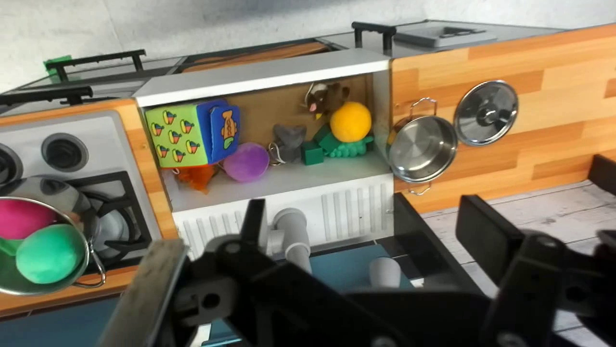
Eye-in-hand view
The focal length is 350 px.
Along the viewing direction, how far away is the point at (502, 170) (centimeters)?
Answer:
55.5
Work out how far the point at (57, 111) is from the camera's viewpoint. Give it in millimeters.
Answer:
407
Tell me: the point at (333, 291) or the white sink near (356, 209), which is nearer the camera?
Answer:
point at (333, 291)
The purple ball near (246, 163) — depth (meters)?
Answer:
0.530
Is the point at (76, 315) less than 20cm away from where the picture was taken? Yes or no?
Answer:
No
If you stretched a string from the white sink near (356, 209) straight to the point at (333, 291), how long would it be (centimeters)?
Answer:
44.8
